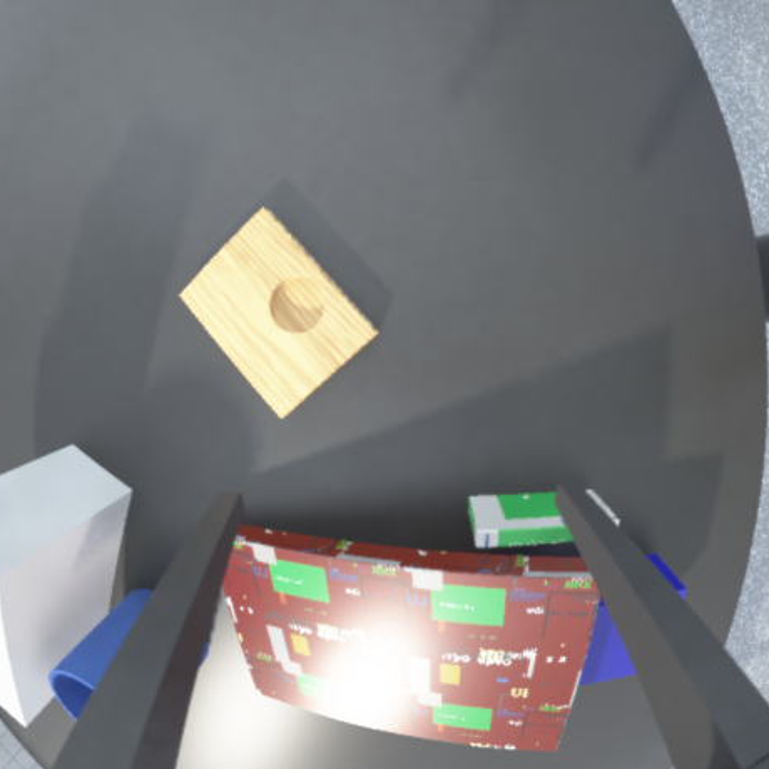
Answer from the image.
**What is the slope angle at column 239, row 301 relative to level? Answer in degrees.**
0 deg.

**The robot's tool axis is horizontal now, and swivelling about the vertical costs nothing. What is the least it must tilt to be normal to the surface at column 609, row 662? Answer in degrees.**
90 deg.

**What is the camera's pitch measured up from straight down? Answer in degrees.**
10 deg.

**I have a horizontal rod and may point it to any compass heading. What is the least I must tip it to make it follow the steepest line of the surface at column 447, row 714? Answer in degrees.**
14 deg.

